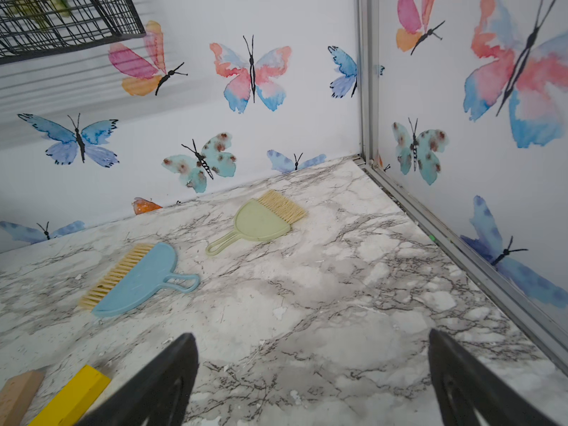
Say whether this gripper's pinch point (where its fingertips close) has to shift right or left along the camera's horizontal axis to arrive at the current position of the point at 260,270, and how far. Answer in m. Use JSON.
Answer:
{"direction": "left", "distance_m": 0.039}

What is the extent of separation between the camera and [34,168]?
19.41 inches

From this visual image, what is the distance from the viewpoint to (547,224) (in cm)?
22.2

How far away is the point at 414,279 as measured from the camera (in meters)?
0.264

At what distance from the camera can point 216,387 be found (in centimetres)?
23.1

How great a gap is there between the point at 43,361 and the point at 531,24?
0.600 m

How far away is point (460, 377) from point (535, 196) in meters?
0.267

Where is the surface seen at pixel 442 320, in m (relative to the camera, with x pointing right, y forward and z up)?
(0.158, 0.223, -0.099)

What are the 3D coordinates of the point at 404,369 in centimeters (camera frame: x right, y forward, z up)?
(10.7, 20.2, -12.9)

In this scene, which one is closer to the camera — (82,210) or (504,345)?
(504,345)

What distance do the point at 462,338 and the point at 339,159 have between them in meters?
0.395

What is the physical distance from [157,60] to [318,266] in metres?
0.429

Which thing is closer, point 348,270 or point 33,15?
point 348,270

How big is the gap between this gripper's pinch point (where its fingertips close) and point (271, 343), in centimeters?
17.3

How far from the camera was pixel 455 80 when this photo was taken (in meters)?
0.291

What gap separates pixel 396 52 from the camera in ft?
1.292

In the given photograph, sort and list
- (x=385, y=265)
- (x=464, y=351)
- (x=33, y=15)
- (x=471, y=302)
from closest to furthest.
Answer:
(x=464, y=351), (x=471, y=302), (x=385, y=265), (x=33, y=15)

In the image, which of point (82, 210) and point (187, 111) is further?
point (82, 210)

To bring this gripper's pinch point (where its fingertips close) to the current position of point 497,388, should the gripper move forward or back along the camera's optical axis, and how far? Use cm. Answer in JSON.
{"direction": "back", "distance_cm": 3.4}

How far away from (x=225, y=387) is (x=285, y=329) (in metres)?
0.072

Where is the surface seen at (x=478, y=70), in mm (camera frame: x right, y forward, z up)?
(228, 257, 156)

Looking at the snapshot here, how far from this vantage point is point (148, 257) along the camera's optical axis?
1.284 ft

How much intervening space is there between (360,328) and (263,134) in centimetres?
40.9

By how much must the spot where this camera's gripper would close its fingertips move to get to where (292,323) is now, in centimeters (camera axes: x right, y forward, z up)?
(0.1, 16.5, -6.2)

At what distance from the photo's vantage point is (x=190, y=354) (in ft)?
0.319

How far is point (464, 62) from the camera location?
0.892ft

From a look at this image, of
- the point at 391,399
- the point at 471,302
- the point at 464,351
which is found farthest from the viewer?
the point at 471,302
